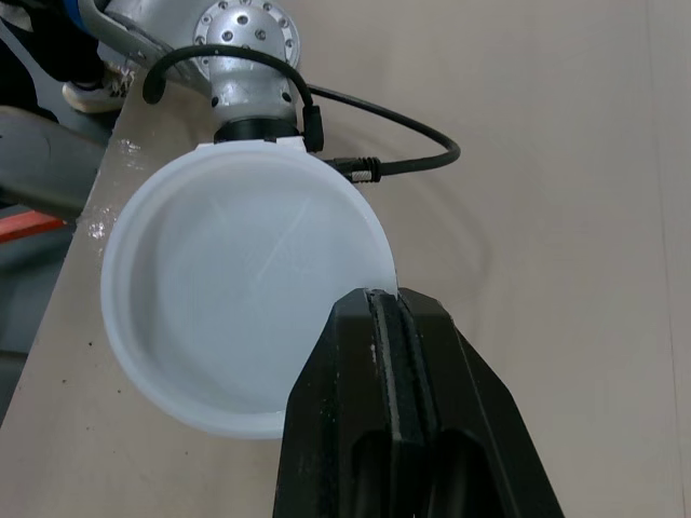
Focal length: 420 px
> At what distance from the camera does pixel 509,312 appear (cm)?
It's about 25.7 centimetres away.
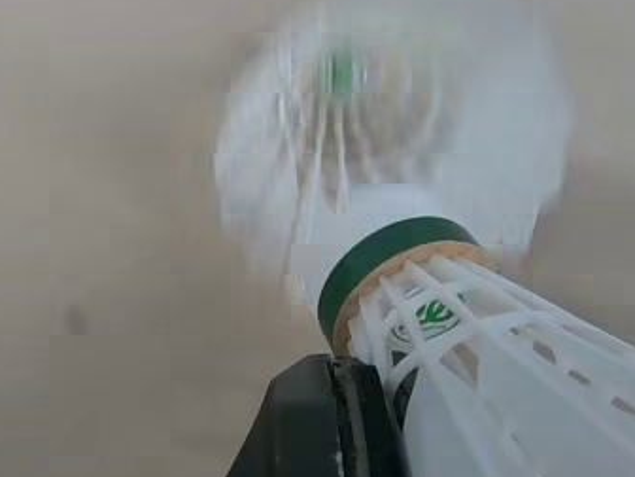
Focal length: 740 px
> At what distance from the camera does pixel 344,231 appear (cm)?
It's about 12.1 centimetres away.
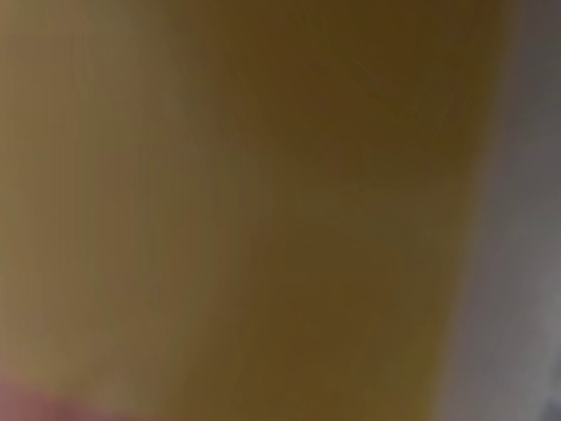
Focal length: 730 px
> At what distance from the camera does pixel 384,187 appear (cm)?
It's about 4.4 centimetres away.
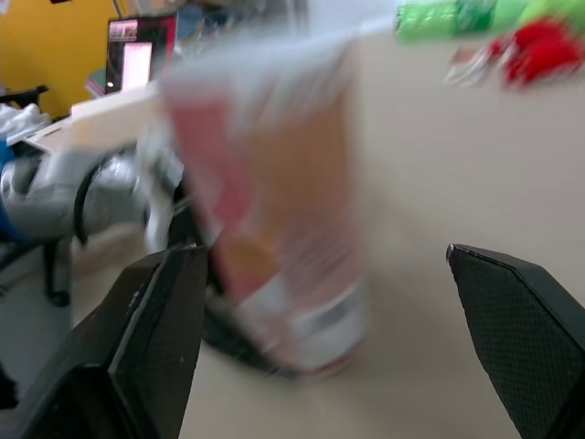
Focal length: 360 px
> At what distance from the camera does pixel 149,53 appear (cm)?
It's about 80.6 centimetres away.
